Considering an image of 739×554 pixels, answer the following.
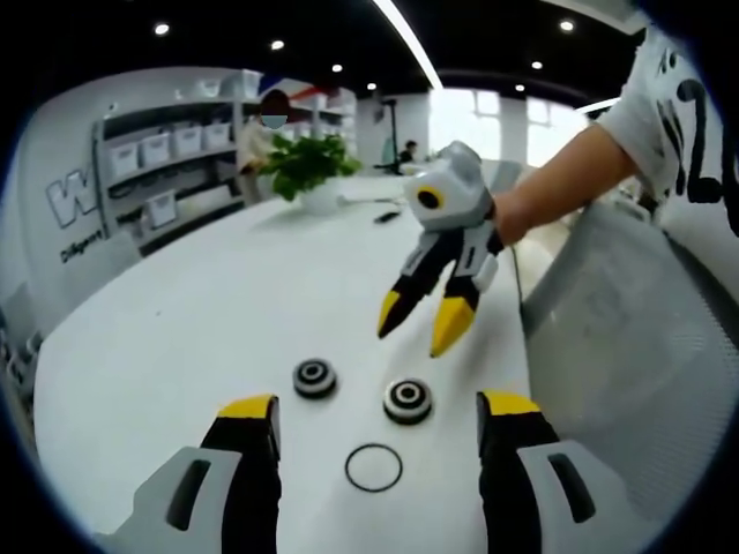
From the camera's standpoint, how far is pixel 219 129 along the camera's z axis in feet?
5.266

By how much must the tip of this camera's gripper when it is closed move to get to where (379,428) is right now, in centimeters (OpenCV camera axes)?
(-0.1, 6.4, 6.8)

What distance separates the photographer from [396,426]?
0.606 ft

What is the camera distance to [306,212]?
88.3 centimetres

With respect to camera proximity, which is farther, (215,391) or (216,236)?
(216,236)

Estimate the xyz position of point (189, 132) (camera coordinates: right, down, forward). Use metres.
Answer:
(-1.596, -1.307, 1.343)

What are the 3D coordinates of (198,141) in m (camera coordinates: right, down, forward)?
(-1.567, -1.260, 1.464)

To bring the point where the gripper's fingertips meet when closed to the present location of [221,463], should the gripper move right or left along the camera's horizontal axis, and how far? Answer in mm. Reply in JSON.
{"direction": "left", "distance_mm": 50}

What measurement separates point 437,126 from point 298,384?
5346 mm

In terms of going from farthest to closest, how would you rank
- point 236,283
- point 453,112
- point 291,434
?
point 453,112
point 236,283
point 291,434

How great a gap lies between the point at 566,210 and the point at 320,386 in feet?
1.154

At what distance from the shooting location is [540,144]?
3.495 metres

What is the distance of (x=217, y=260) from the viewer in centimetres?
54.0

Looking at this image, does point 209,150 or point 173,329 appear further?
point 209,150

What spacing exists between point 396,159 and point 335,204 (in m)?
1.466

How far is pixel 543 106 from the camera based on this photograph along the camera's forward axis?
3087mm

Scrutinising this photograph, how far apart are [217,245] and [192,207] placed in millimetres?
1848

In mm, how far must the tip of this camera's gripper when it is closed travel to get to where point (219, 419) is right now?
79

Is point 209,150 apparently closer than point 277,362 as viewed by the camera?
No

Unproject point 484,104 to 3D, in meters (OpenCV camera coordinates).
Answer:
(2.190, -3.637, 3.627)

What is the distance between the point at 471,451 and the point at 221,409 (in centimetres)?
23.9

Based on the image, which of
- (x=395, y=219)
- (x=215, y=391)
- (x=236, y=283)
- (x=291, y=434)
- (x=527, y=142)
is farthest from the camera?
(x=527, y=142)

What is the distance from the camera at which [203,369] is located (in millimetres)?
234

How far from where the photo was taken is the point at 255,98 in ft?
6.134

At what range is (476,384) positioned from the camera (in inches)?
8.48

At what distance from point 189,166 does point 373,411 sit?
2.857m

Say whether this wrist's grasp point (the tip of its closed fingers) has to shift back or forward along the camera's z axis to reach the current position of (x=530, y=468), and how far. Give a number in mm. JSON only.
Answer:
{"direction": "back", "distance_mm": 69}
